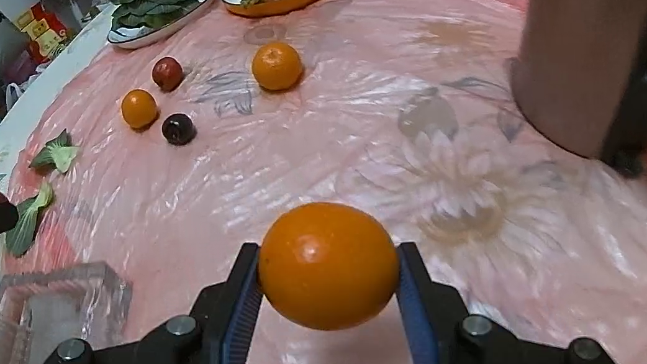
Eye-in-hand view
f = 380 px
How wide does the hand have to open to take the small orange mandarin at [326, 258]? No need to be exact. 4 cm
